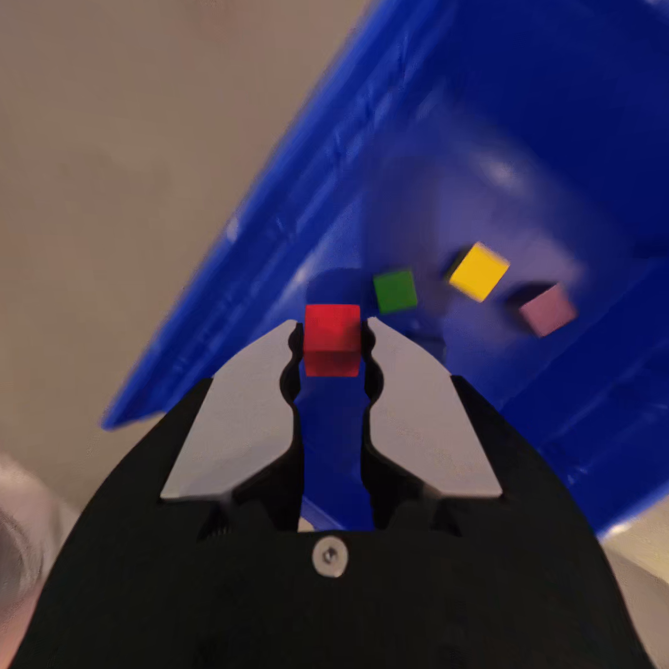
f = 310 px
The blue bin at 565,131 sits 0.17 m from the camera.
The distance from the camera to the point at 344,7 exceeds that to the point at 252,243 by 0.05 m.
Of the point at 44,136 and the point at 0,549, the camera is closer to the point at 44,136.
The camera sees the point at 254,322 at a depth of 0.23 m.
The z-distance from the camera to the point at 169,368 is 0.17 m.
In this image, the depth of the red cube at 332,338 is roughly 0.13 m.
